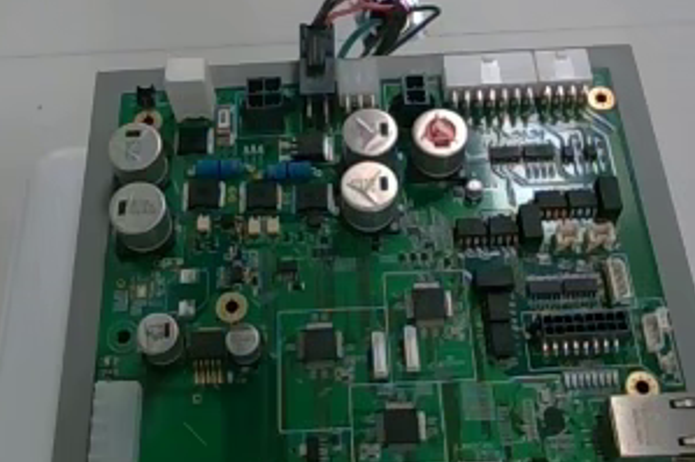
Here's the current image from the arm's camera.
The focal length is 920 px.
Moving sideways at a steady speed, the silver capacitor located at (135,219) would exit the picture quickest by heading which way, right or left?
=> left
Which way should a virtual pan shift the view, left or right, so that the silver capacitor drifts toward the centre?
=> left
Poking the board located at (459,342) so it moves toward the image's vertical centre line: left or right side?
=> right
